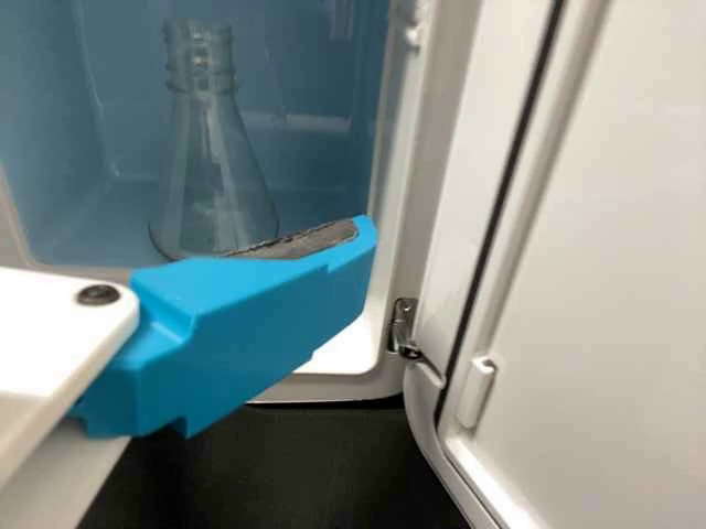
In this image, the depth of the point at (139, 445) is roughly 9.3 inches.
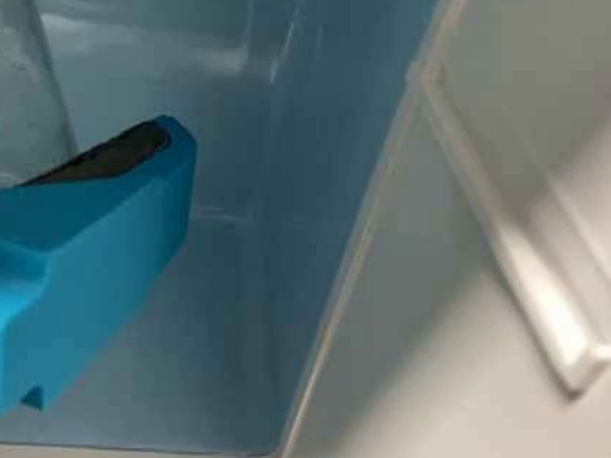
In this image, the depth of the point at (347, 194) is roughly 7.2 inches.
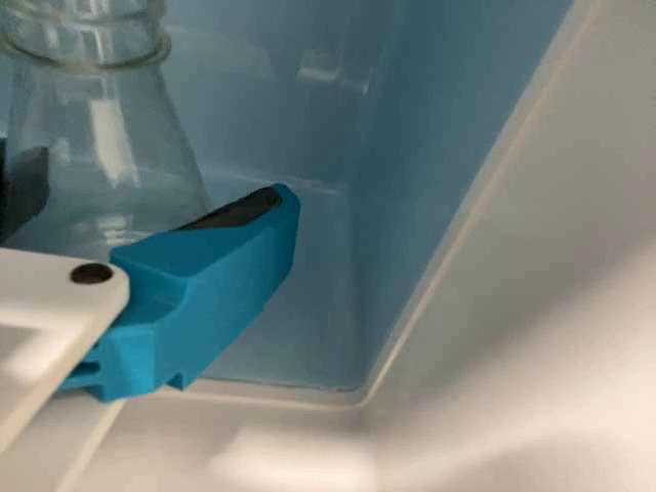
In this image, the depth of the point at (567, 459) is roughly 3.0 inches.
